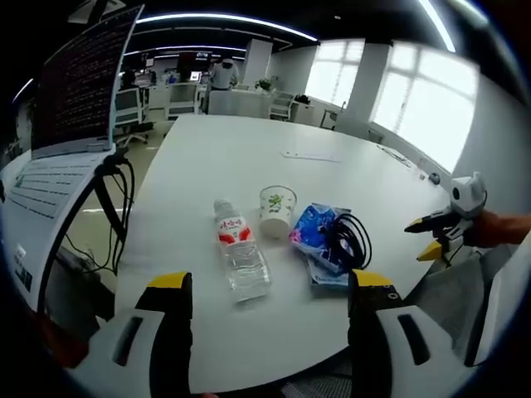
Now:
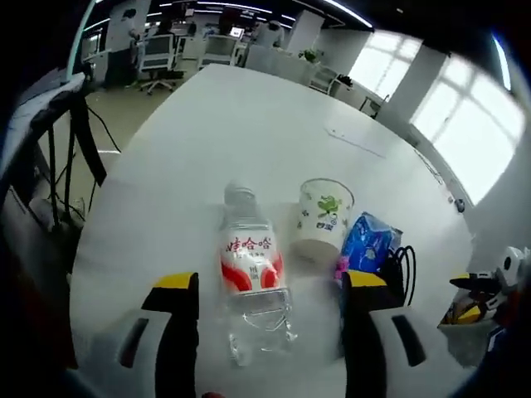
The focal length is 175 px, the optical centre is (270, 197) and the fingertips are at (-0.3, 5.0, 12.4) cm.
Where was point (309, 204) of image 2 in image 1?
[264, 202]
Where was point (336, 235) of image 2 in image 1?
[282, 214]
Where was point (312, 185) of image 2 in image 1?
[266, 191]
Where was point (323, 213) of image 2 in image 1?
[272, 204]
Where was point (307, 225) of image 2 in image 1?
[264, 213]
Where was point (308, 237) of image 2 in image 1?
[264, 219]
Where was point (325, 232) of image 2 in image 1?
[274, 214]
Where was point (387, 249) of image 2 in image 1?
[331, 222]
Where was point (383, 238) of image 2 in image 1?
[328, 216]
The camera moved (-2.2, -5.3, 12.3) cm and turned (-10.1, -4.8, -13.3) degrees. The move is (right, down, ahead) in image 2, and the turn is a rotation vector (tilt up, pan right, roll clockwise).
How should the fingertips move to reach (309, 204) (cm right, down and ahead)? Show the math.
Same point in image 1: (264, 202)
Lens distortion: small
With the camera's turn undone = (264, 202) rotated by (10.1, 4.8, 13.3) degrees = (281, 171)
Parallax in y = 171 − 204 = -33 px
Pixels from centre = 171 − 197 = -26 px
Depth = (focal length × move down − pixels from centre × move ahead) ÷ parallax = (175 × (-5.3) − (-26) × 12.3) ÷ (-33) = (-927.5 − (-319.8)) ÷ (-33) = -607.7 ÷ (-33) = 18.4 cm
Right of the camera = (x − centre x) × depth ÷ focal length = (309 − 270) × 18.4 ÷ 175 = 4.1 cm
Down from the camera = (y − centre y) × depth ÷ focal length = (204 − 197) × 18.4 ÷ 175 = 0.7 cm
Offset = (right, down, depth) − fingertips = (4.1, 0.7, 18.4) − (-0.3, 5.0, 12.4) = (4.4, -4.3, 6.0) cm
Between the fingers? no
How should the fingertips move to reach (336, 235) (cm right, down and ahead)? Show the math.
Same point in image 1: (282, 214)
Lens distortion: small
With the camera's turn undone = (282, 214) rotated by (10.1, 4.8, 13.3) degrees = (296, 187)
Parallax in y = 187 − 235 = -48 px
Pixels from centre = 187 − 197 = -10 px
Depth = (focal length × move down − pixels from centre × move ahead) ÷ parallax = (175 × (-5.3) − (-10) × 12.3) ÷ (-48) = (-927.5 − (-123)) ÷ (-48) = -804.5 ÷ (-48) = 16.8 cm
Right of the camera ≈ 6.7 cm
Down from the camera ≈ 3.8 cm
Offset = (right, down, depth) − fingertips = (6.7, 3.8, 16.8) − (-0.3, 5.0, 12.4) = (7.0, -1.2, 4.4) cm
Between the fingers? no
